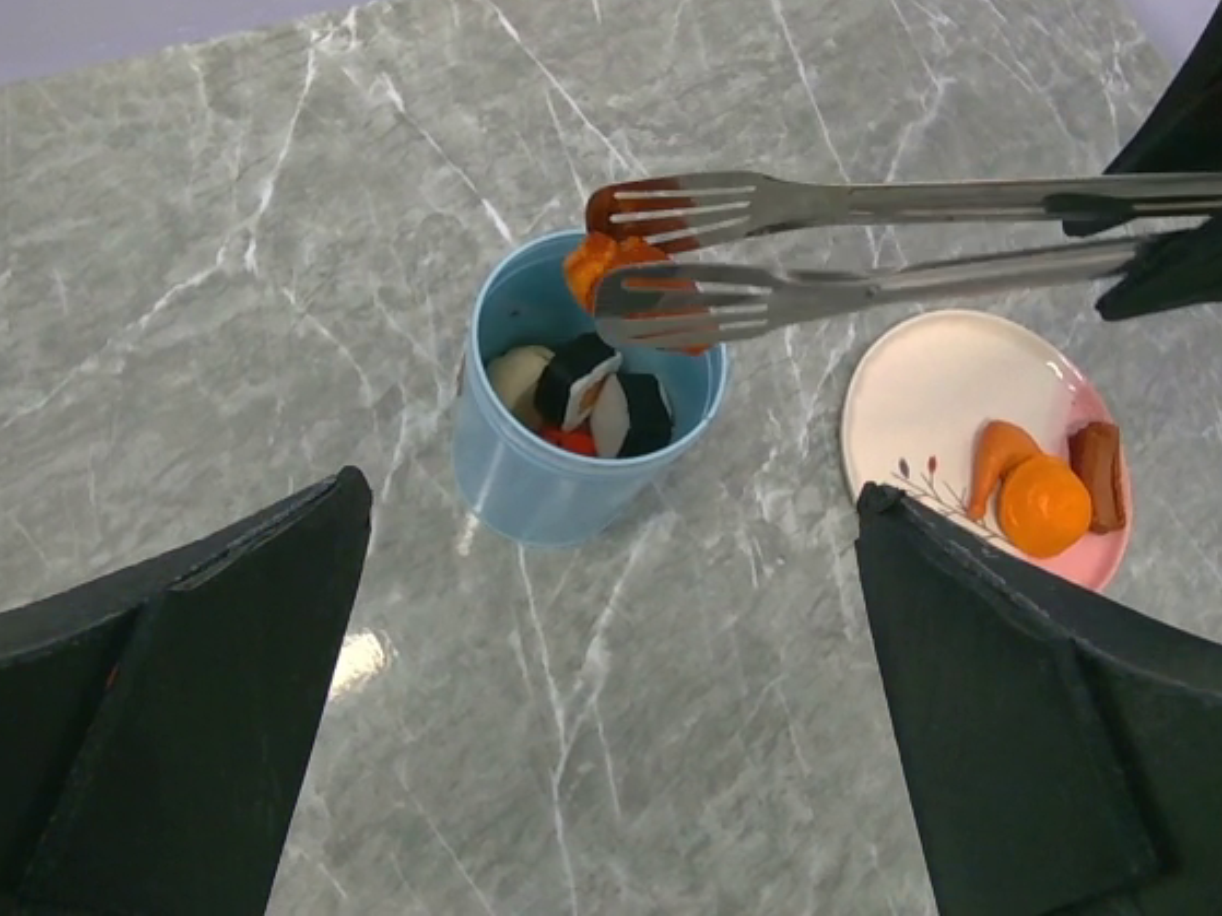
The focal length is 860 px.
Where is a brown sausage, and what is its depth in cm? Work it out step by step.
Location: (1098, 473)
Endpoints: (1091, 423), (1105, 533)
Apparent span = sqrt((1105 - 1091)^2 + (533 - 423)^2) = 111 px
Real span ≈ 7.2 cm
Distance = focal length * real span / apparent span = 860 * 7.2 / 111 = 55.8 cm
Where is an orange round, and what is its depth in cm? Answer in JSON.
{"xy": [1041, 506], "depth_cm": 51.3}
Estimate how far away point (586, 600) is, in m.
0.462
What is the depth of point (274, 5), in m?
0.534
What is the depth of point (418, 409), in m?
0.476
